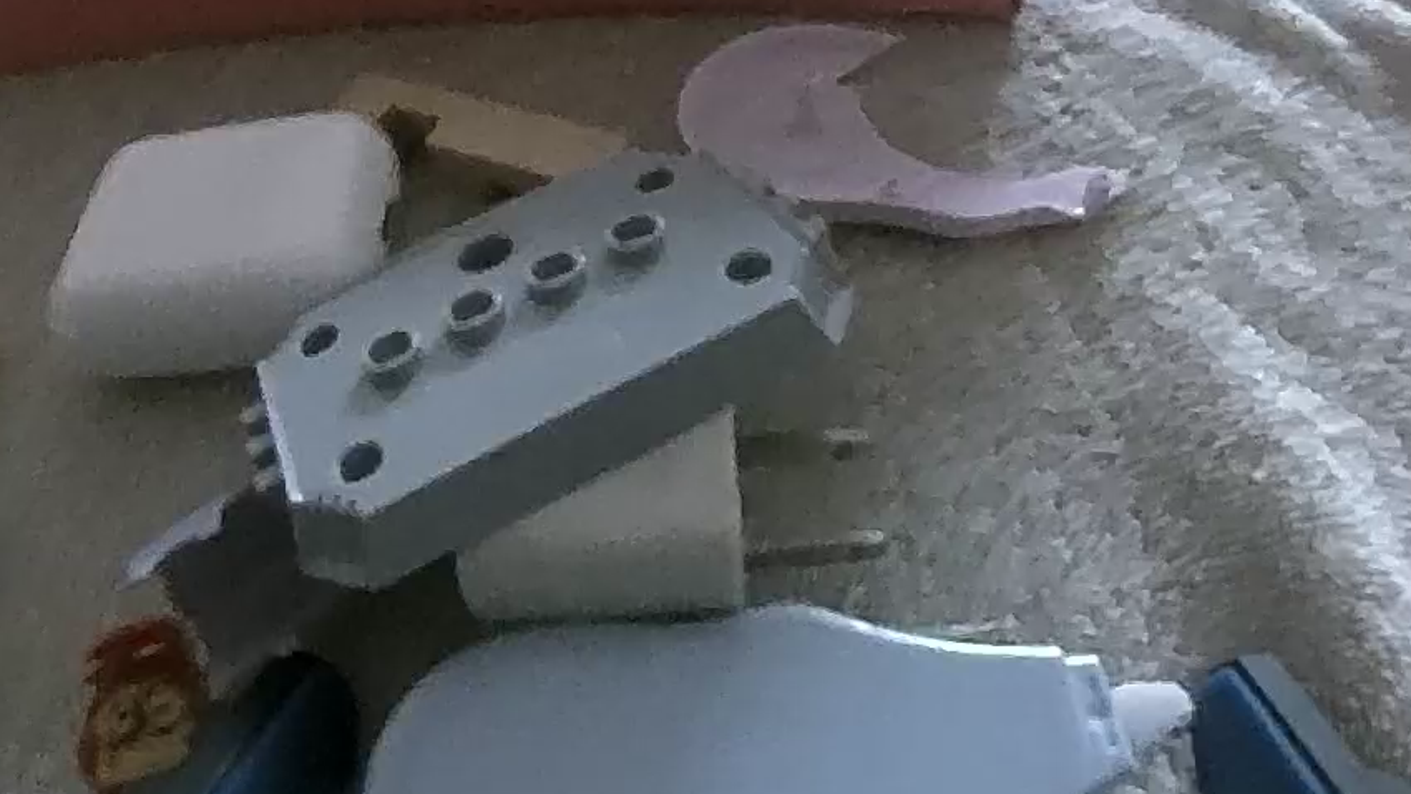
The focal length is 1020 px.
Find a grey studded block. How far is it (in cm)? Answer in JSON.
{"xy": [546, 366], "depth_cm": 10.1}
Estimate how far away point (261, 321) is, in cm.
12.6
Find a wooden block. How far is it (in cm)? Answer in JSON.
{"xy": [493, 137], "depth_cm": 14.7}
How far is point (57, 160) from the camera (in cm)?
16.9
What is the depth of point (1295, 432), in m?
0.122
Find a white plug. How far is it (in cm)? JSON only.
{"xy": [629, 532], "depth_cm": 9.6}
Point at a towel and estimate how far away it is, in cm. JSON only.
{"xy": [1390, 401], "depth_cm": 12.6}
